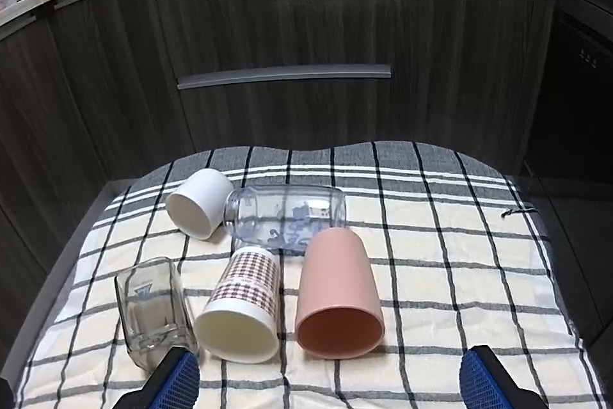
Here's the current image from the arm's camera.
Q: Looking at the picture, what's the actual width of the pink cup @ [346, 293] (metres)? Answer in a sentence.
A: The pink cup @ [346, 293] is roughly 0.064 metres across.
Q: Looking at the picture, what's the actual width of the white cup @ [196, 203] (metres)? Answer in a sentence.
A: The white cup @ [196, 203] is roughly 0.084 metres across.
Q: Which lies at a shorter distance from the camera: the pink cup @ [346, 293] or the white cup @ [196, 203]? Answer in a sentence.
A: Between the pink cup @ [346, 293] and the white cup @ [196, 203], the one more in the foreground is the pink cup.
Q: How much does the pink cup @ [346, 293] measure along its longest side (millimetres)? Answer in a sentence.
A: The estimated length of the pink cup @ [346, 293] is 120 millimetres.
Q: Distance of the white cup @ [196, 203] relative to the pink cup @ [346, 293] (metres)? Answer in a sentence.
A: The distance of the pink cup @ [346, 293] from the white cup @ [196, 203] is about 0.206 metres.
